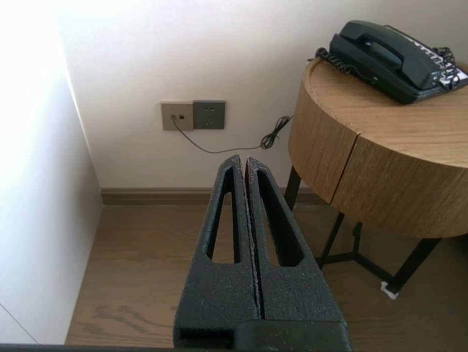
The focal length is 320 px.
(1) Work out how far the wall socket at (178, 109) is from the camera's viewpoint. I need it in centimetres. Tell me briefly.
Solution: The wall socket at (178, 109) is at a depth of 90.7cm.
(2) What's the grasp width for the black telephone, in centimetres? Tell me briefly.
Solution: A grasp on the black telephone requires a jaw opening of about 10.5cm.
(3) Distance from the wall socket at (178, 109) to the black telephone at (412, 71), in centimetres? Tell me briefly.
Solution: The black telephone at (412, 71) and the wall socket at (178, 109) sit about 57.3cm from each other.
(4) How long is the black telephone please, in centimetres? Tell me briefly.
Solution: Taking its longest dimension, the black telephone measures about 24.0cm.
